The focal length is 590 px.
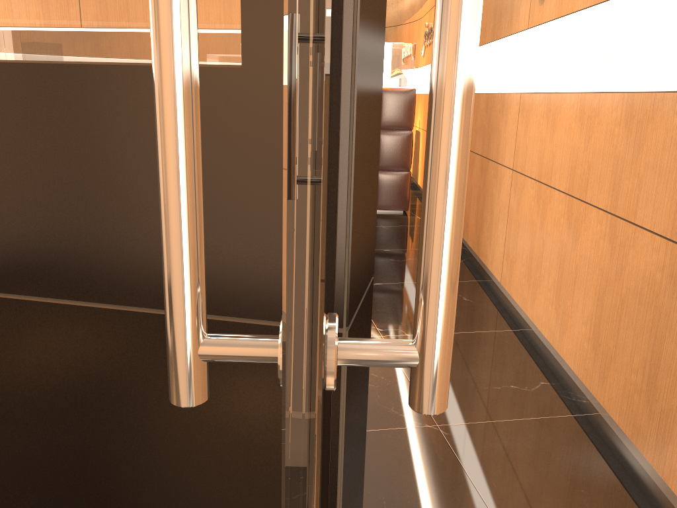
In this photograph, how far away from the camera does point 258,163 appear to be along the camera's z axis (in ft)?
3.79

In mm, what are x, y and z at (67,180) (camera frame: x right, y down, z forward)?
(-578, -157, 1249)

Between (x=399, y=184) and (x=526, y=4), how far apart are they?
3425 millimetres

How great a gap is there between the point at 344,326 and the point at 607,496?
5.11 ft

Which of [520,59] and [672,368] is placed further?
[520,59]

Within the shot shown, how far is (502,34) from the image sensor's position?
446cm

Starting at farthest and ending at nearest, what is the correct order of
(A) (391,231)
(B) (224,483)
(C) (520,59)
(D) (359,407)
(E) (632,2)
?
(A) (391,231), (C) (520,59), (E) (632,2), (D) (359,407), (B) (224,483)

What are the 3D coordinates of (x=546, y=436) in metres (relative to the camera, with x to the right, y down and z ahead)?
(0.90, 0.79, 2.54)

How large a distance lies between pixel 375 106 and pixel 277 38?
1.11ft

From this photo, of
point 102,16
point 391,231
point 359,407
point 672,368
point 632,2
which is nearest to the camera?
point 102,16

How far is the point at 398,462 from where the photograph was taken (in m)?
2.33

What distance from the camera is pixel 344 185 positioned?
114 centimetres

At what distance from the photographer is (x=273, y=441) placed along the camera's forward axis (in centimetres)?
131

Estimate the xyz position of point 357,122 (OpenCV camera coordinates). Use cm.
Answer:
(4, -25, 113)

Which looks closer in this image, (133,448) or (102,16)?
(102,16)

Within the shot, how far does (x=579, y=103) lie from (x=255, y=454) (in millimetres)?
2464

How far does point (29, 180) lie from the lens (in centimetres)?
127

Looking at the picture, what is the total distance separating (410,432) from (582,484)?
2.28ft

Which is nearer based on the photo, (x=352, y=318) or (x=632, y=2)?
(x=352, y=318)

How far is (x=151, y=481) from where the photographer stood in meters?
1.41

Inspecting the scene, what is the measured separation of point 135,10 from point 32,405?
95 centimetres

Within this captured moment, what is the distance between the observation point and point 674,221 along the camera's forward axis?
208 cm

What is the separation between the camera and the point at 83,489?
1.46 m
